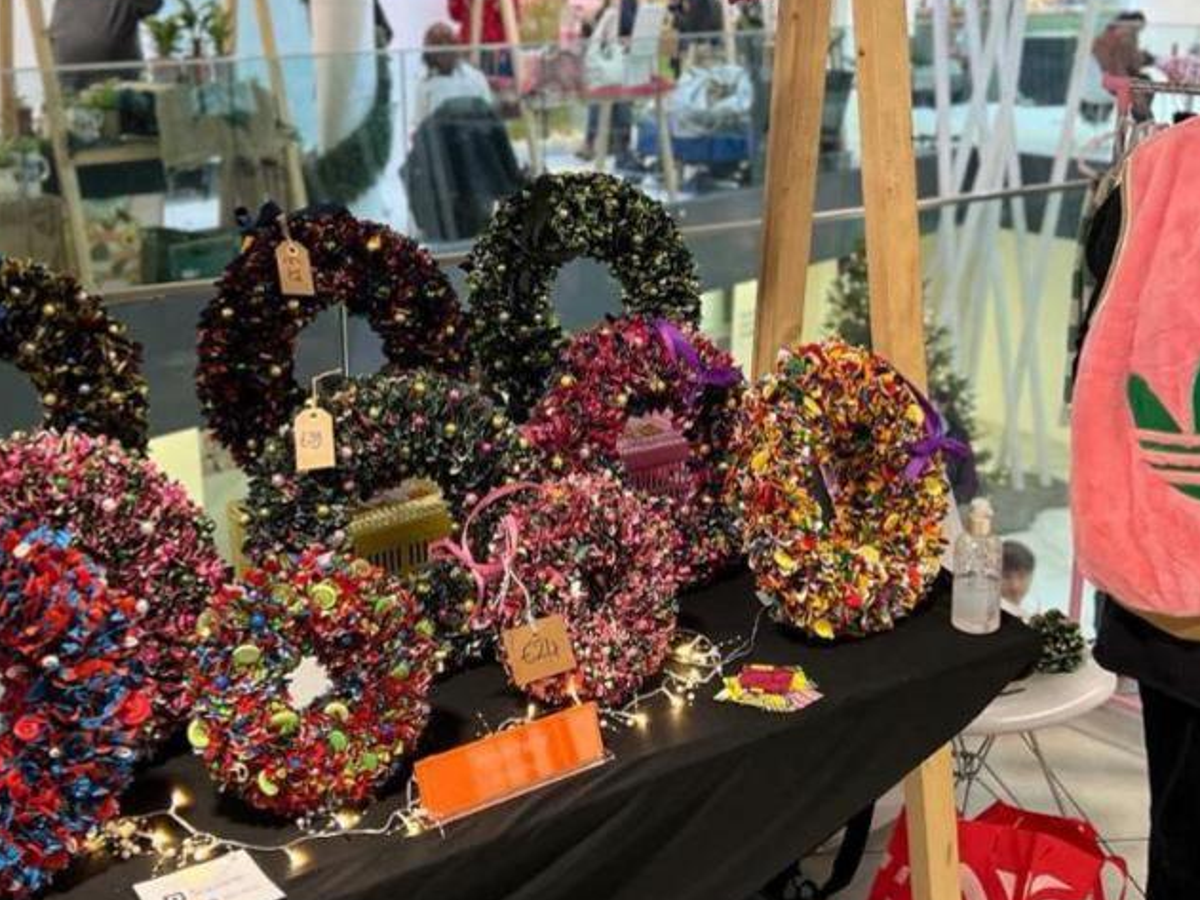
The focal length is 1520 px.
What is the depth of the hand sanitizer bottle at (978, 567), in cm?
198.7
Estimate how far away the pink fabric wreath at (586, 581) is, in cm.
180.1
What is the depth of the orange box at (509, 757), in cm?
164.2
